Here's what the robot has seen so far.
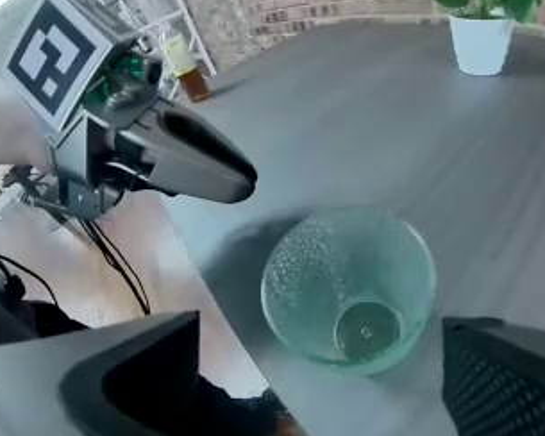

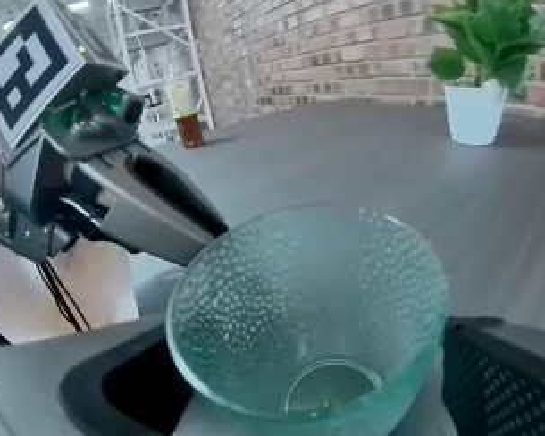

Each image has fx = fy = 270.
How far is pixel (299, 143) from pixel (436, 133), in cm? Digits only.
27.9
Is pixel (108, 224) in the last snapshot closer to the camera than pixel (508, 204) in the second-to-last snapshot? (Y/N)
Y
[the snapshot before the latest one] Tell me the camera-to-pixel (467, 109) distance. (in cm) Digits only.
28.5
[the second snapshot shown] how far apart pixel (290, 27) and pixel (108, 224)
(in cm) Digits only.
121.5
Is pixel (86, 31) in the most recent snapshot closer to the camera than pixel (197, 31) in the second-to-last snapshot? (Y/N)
Y
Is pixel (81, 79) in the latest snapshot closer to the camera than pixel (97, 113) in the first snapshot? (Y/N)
Y
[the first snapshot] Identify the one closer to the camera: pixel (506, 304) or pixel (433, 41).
pixel (506, 304)
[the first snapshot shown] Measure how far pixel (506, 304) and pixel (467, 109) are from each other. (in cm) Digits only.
27.0
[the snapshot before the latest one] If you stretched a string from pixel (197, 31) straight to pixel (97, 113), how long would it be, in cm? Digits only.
242.9
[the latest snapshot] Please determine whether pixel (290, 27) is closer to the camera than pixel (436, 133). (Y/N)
N
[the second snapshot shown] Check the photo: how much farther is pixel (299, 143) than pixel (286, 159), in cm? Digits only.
7.2
